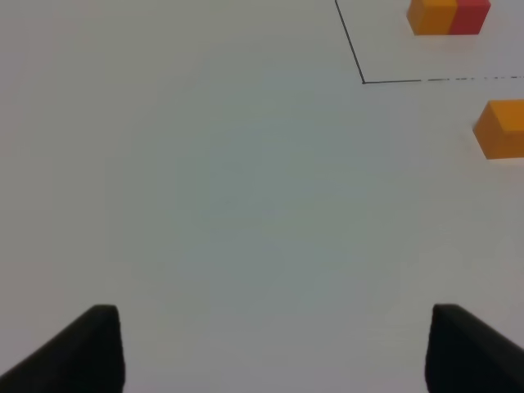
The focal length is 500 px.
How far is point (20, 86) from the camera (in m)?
0.504
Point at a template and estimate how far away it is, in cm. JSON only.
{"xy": [393, 49], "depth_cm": 55.4}
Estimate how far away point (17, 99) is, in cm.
49.2
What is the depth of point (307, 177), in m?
0.439
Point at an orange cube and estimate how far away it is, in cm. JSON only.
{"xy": [501, 128], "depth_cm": 43.6}
